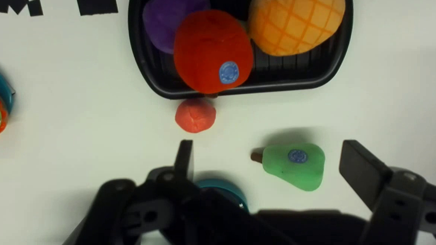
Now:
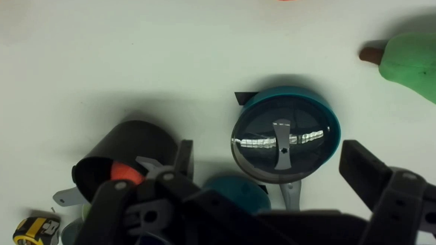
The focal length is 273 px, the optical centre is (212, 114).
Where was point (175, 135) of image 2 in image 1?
hidden
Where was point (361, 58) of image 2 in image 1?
[252, 159]
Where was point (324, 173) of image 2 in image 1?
hidden
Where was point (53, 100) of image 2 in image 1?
[34, 200]
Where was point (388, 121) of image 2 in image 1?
[282, 197]
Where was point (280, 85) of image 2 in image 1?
[205, 178]
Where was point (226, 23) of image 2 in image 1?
[162, 141]
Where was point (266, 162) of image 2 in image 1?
hidden
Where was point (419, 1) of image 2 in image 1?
[277, 126]
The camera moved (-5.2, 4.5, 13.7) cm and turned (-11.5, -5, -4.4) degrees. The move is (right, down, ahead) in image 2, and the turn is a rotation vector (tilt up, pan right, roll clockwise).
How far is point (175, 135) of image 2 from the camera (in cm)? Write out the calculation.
In image 1: hidden, so can't triangulate
Depth by eye: about 36.6 cm
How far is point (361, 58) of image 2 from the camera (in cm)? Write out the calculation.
In image 1: (252, 159)
Lens distortion: small
Without the rotation = (252, 159) rotated by (11.5, 5, 4.4) degrees = (275, 108)
Shift in x = 275 - 361 = -86 px
Pixels from centre = 275 - 212 = 63 px
Depth = (focal length * move right - pixels from centre * move ahead) / shift = (273 * (-5.2) - 63 * 13.7) / (-86) = (-1419.6 - 863.1) / (-86) = -2282.7 / (-86) = 26.5 cm
